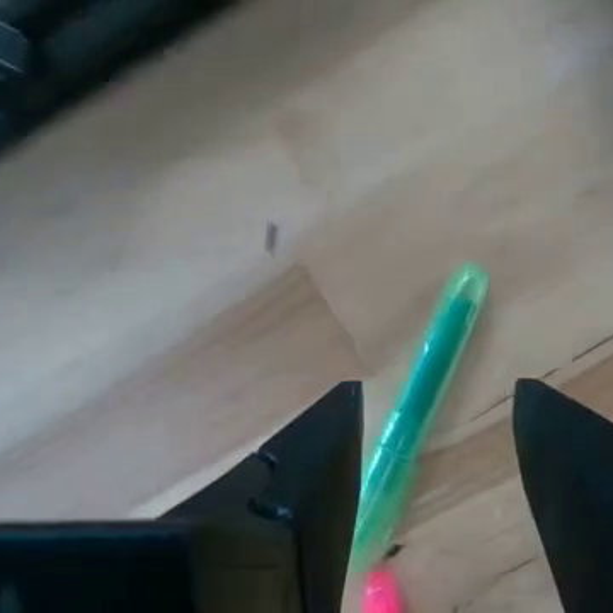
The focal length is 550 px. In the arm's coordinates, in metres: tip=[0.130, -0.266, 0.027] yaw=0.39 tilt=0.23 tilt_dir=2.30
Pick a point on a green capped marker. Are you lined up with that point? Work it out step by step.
Green capped marker: at (418, 395)
Spot straight below the gripper: (439, 358)
Gap right in the image ≈ -0.006 m
Gap up in the image ≈ -0.010 m
Image right, in the arm's axes = (cos(yaw), sin(yaw)) = (cos(0.39), sin(0.39)) = (0.925, 0.380)
Image up, in the arm's axes = (-sin(yaw), cos(yaw)) = (-0.380, 0.925)
Move = gap right * image right + gap up * image up = -0.006 * (0.925, 0.380) + (-0.010) * (-0.380, 0.925) = (-0.002, -0.012) m
New position = tip + move = (0.130, -0.266) + (-0.002, -0.012) = (0.128, -0.278) m
Length of the move = sqrt((-0.002)^2 + (-0.012)^2) = 0.012 m
Lined up (within 0.02 m)? 0.012 < 0.02, so yes
